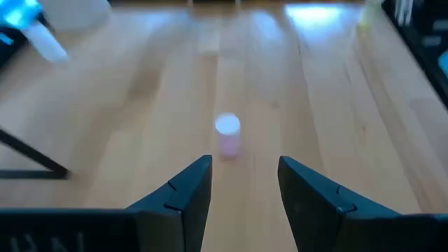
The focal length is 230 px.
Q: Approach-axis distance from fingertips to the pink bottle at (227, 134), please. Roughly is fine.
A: roughly 0.13 meters
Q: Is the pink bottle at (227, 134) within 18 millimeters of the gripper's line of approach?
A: no
